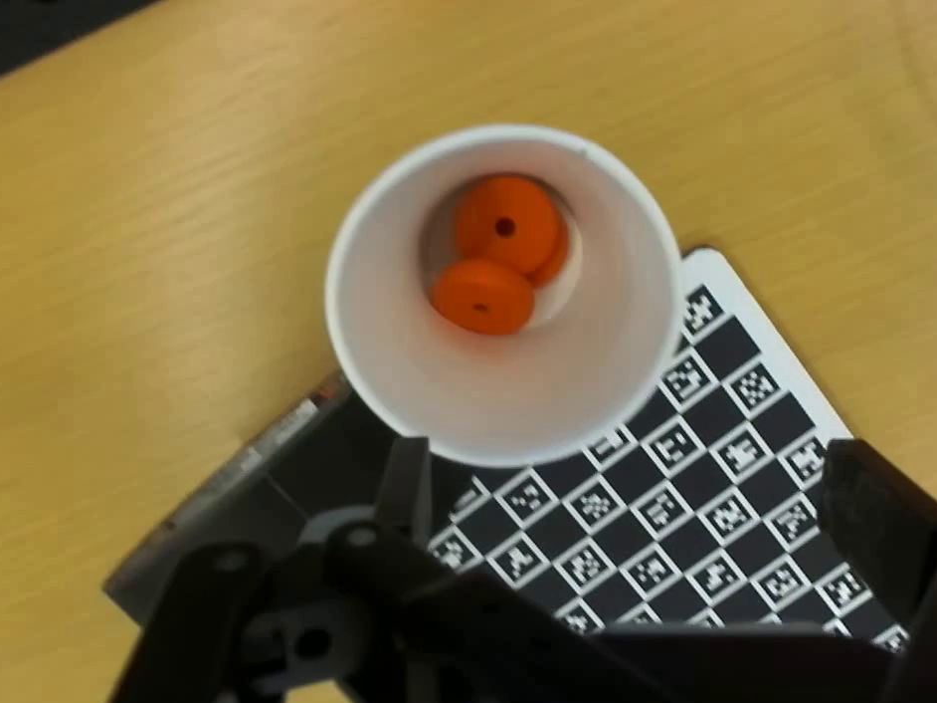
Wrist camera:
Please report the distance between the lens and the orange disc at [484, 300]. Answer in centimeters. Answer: 25.7 cm
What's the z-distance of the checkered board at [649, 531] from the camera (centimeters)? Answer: 30.3 cm
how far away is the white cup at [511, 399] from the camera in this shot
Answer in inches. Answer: 8.9 in
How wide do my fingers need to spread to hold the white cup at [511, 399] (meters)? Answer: 0.087 m
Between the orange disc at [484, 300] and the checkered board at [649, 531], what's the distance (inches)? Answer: 4.9 in
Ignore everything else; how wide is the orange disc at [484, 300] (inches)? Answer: 1.4 in
